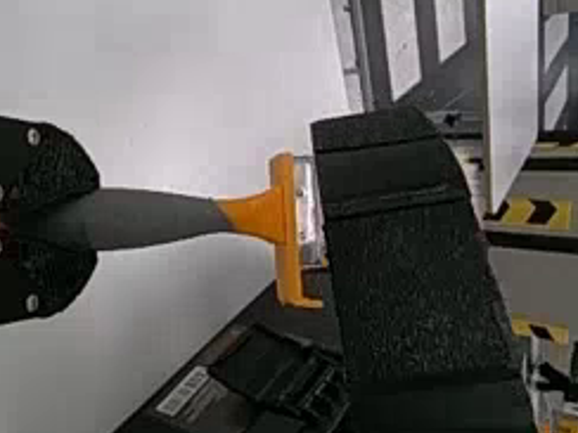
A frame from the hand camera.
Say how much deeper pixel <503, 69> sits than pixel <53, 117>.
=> 0.931 m
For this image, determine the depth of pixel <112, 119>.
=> 0.334 m
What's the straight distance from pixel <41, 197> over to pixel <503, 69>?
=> 1.262 m
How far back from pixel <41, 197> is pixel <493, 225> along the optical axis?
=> 2.285 m
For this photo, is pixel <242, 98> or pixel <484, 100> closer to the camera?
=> Pixel <242, 98>
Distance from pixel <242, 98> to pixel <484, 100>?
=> 0.868 m
